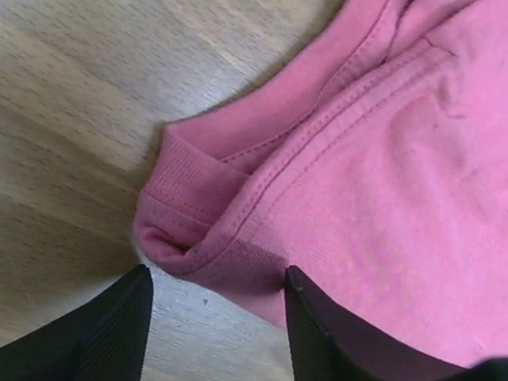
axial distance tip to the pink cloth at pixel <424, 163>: 4.4 cm
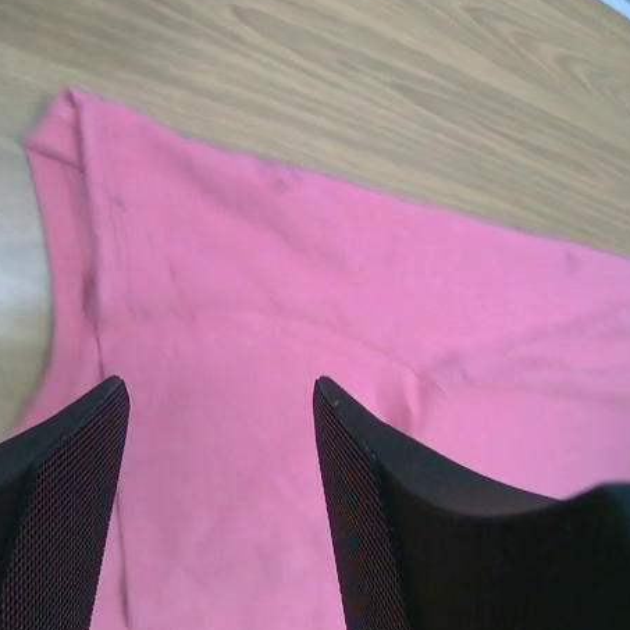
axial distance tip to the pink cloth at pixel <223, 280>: 13.3 cm
